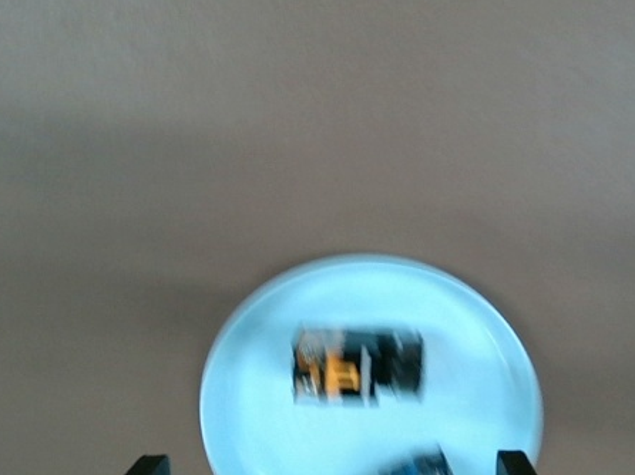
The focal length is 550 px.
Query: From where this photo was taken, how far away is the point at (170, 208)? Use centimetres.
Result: 30.4 centimetres, roughly.
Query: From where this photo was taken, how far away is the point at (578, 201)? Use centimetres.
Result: 27.8 centimetres, roughly.
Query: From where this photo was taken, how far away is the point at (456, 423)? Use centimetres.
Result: 30.5 centimetres, roughly.
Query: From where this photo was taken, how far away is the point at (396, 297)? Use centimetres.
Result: 29.5 centimetres, roughly.
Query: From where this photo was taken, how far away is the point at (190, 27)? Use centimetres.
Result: 28.4 centimetres, roughly.
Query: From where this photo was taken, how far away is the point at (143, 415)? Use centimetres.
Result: 33.0 centimetres, roughly.
